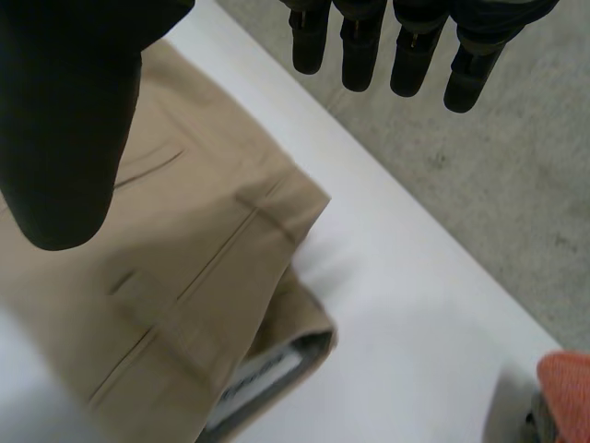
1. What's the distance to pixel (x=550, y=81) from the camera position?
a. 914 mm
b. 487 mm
b
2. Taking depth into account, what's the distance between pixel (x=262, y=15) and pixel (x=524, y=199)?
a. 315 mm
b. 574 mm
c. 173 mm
b
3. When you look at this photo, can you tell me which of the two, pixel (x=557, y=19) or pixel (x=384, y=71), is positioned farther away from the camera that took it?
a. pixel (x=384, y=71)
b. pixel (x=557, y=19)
a
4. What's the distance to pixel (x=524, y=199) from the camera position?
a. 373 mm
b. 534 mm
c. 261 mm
b
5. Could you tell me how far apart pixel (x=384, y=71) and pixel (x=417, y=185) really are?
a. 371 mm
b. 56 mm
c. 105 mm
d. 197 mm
d
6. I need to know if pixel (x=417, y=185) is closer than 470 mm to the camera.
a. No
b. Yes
a
